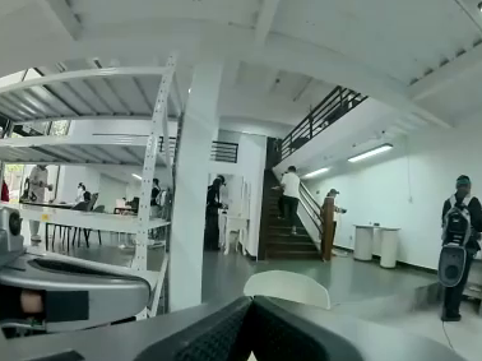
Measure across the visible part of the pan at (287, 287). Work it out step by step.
True span: about 30.9 cm
Edge pixels: (247, 280), (328, 293)
Apparent span = sqrt((328 - 247)^2 + (293 - 280)^2) = 82 px
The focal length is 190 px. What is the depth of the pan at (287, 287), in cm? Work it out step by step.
Distance from the camera = focal length * true span / apparent span = 190 * 30.9 / 82 = 71.6 cm
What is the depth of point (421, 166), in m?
2.684
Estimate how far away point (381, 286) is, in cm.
225.8
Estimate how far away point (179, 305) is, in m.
1.321
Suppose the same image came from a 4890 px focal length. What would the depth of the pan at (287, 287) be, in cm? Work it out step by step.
Distance from the camera = focal length * true span / apparent span = 4890 * 30.9 / 82 = 1842.7 cm
